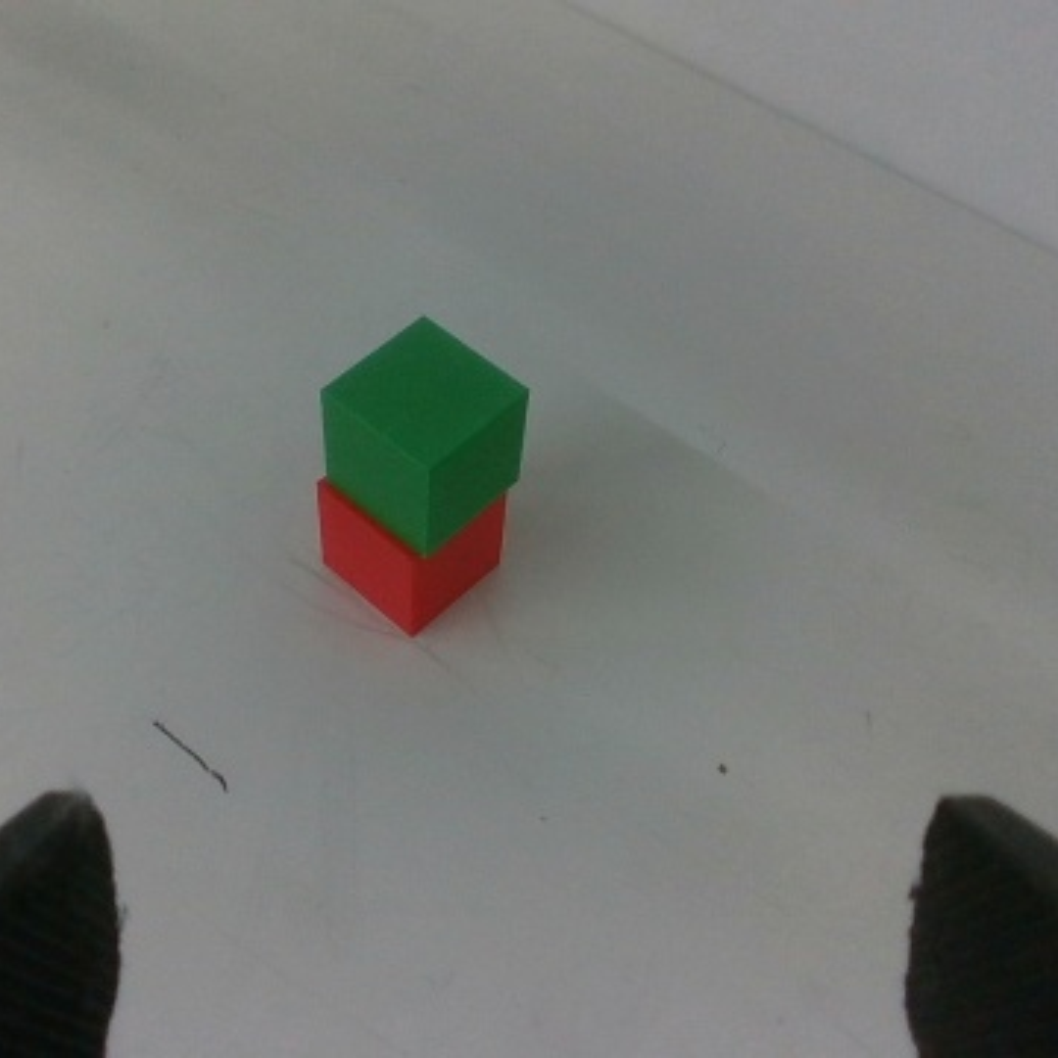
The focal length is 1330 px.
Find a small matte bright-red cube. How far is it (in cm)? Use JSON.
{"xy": [407, 583], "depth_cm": 48.4}
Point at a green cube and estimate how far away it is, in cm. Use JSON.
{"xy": [427, 409], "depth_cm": 43.5}
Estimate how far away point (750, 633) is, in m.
0.514
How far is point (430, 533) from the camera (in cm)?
45.5
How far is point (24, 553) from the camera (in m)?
0.521
